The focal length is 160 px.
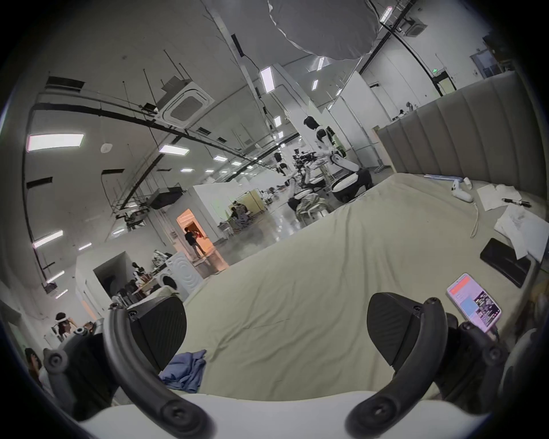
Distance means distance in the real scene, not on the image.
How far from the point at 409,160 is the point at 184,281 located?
11.072ft

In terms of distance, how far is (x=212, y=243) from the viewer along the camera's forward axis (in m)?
7.752

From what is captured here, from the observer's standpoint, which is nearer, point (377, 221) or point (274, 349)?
point (274, 349)

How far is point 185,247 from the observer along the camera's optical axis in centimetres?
765.3

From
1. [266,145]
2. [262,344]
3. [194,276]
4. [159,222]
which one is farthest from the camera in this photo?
[266,145]

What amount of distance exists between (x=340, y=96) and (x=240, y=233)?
6.037 meters

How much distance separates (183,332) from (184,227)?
8.971 metres

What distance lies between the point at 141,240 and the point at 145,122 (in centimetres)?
591.6

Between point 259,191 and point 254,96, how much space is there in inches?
191.23

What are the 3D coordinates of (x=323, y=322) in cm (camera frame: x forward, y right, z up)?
(35.9, 12.9, -26.8)

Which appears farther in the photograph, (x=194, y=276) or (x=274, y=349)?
(x=194, y=276)

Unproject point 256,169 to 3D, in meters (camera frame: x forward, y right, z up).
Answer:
(8.596, -0.986, 2.735)

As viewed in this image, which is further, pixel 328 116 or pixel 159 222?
pixel 159 222

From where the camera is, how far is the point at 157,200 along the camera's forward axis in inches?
232.57

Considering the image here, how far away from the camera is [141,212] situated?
19.469 ft

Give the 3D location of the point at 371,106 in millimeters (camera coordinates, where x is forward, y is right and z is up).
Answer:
(1927, 1597, 1856)

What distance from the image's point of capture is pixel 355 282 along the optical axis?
421mm

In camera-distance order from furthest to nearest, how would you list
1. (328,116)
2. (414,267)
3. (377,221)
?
(328,116) > (377,221) > (414,267)

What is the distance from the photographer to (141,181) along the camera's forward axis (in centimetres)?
419.9

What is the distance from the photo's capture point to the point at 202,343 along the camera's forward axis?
500 mm

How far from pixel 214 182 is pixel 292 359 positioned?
377.08 inches

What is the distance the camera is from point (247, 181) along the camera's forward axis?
867.6 cm

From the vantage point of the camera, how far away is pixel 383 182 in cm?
100.2
